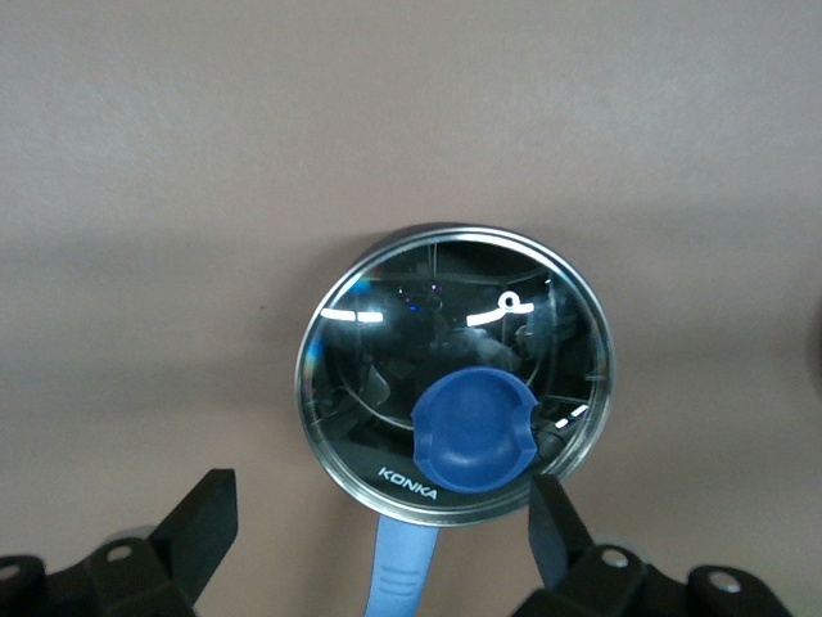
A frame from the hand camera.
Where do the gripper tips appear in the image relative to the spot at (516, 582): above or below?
Above
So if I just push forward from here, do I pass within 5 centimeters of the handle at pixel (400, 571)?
Nope
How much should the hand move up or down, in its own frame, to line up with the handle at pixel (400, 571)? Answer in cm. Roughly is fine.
Down by 10 centimeters
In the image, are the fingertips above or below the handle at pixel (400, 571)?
Above
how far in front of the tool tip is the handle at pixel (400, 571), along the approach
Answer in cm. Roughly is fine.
Around 12 centimeters
